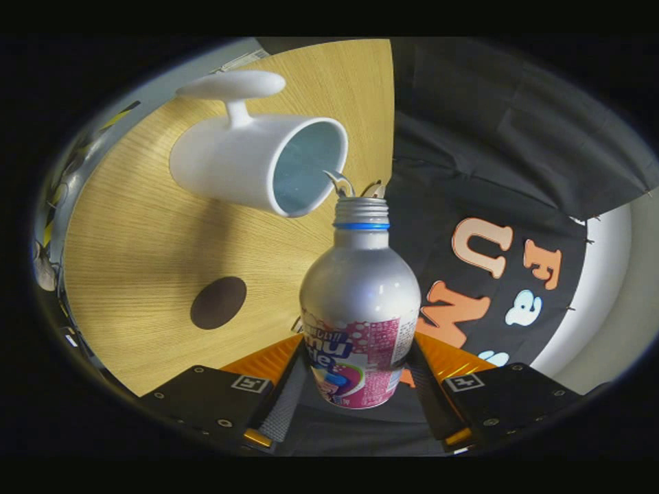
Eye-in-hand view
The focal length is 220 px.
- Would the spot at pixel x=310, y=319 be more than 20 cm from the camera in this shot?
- No
